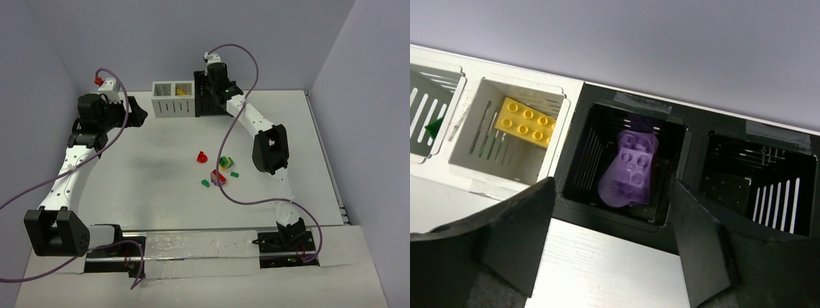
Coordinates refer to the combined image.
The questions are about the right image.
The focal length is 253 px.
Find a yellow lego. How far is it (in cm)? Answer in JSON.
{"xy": [526, 121], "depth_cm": 24.6}
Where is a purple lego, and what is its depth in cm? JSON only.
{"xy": [631, 168], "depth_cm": 22.2}
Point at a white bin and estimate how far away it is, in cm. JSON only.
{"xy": [568, 109], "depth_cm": 19.7}
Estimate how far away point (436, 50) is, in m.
0.385
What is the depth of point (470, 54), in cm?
36.9
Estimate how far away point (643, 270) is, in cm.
28.5
